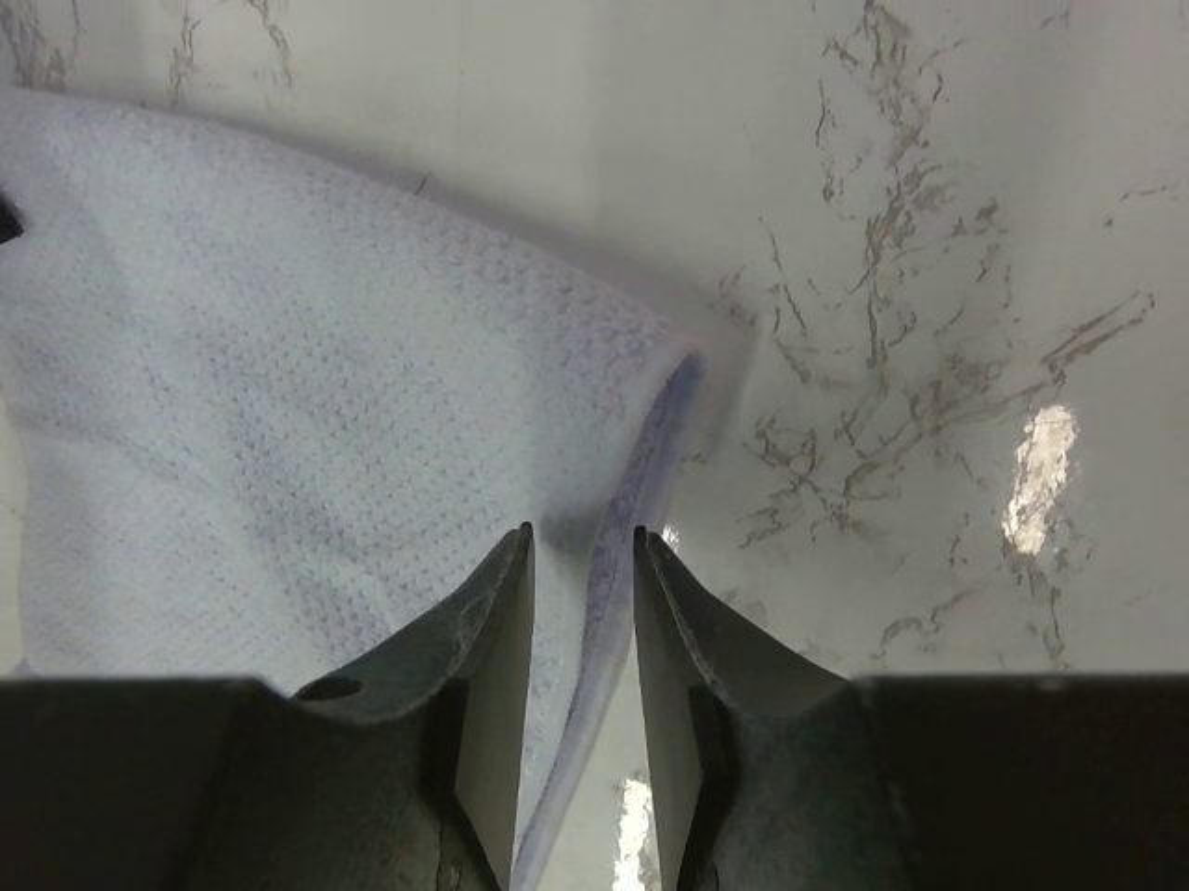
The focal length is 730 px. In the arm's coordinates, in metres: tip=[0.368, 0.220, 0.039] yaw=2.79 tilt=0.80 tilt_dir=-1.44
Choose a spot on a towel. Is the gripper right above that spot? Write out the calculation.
Towel: at (294, 385)
Where the gripper would land: (610, 530)
Gap right in the image ~ -0.097 m
Gap up in the image ~ 0.029 m
Image right, in the arm's axes = (cos(yaw), sin(yaw)) = (cos(2.79), sin(2.79)) = (-0.939, 0.344)
Image up, in the arm's axes = (-sin(yaw), cos(yaw)) = (-0.344, -0.939)
Move = gap right * image right + gap up * image up = -0.097 * (-0.939, 0.344) + 0.029 * (-0.344, -0.939) = (0.081, -0.061) m
Target = tip + move = (0.368, 0.220) + (0.081, -0.061) = (0.449, 0.159) m
Distance to move = sqrt(0.081**2 + (-0.061)**2) = 0.101 m
Lined up (within 0.02 m)? 0.101 >= 0.02, so no
